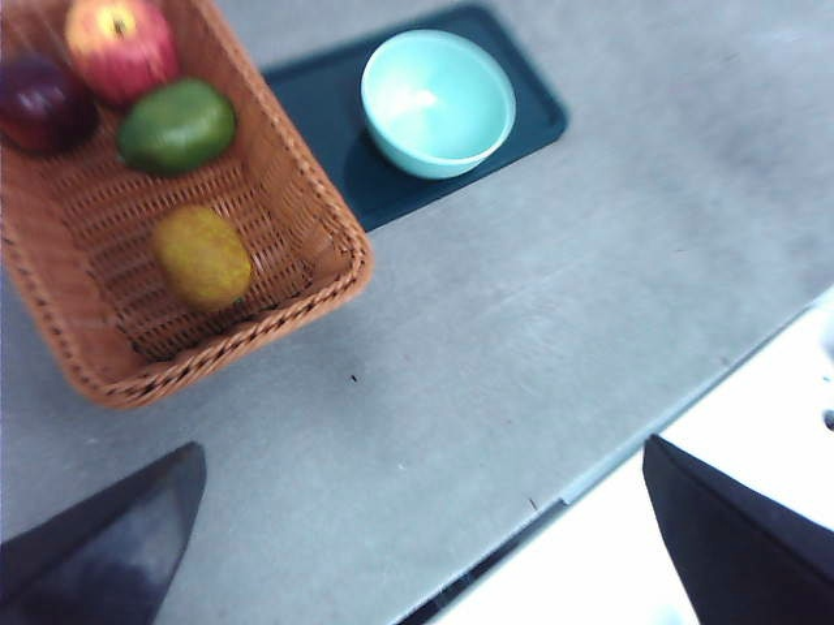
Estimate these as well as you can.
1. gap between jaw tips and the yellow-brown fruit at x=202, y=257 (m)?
The yellow-brown fruit at x=202, y=257 is 0.30m away.
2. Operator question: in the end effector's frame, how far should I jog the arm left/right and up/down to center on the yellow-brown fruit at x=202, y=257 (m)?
The sideways and vertical offset from the gripper's axis to the yellow-brown fruit at x=202, y=257 is 0.14m to the left and 0.03m down.
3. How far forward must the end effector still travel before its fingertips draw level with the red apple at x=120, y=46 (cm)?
About 33cm.
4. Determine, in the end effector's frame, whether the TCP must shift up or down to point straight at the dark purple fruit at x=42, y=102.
It's up in the gripper's frame.
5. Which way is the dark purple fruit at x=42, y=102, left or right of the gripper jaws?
I'm going with left.
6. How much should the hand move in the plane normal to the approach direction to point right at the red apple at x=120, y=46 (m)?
The sideways and vertical offset from the gripper's axis to the red apple at x=120, y=46 is 0.20m to the left and 0.10m up.
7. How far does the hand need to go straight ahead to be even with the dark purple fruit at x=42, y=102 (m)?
0.30m more.
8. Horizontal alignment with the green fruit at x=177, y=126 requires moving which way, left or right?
I'm going with left.
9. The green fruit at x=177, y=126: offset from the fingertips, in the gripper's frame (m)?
You'd move 0.17m to the left, 0.05m up and 0.32m forward.
